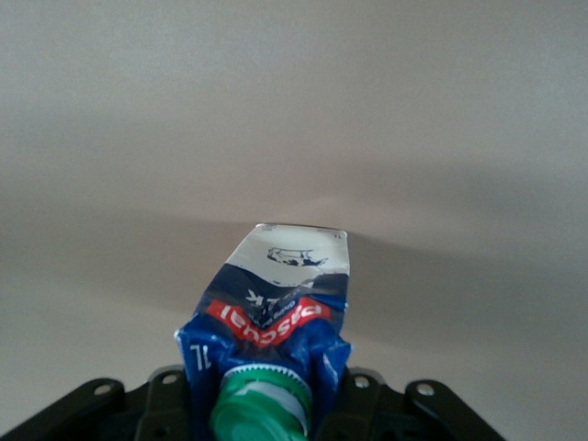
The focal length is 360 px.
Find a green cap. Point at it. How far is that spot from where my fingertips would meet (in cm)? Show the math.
Where the fingertips would meet: at (272, 351), depth ≈ 16.4 cm
Green cap: at (264, 400), depth ≈ 12.7 cm
Ahead = object depth - fingertip depth = 12.7 - 16.4 = -3.7 cm
Right of the fingertips ≈ -0.1 cm
Down from the fingertips ≈ 0.4 cm
Distance = sqrt(ahead^2 + right^2 + down^2) = sqrt((-3.7)^2 + (-0.1)^2 + 0.4^2) = 3.7 cm
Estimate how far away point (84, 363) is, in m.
0.364
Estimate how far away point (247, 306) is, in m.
0.185
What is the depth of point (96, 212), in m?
0.308
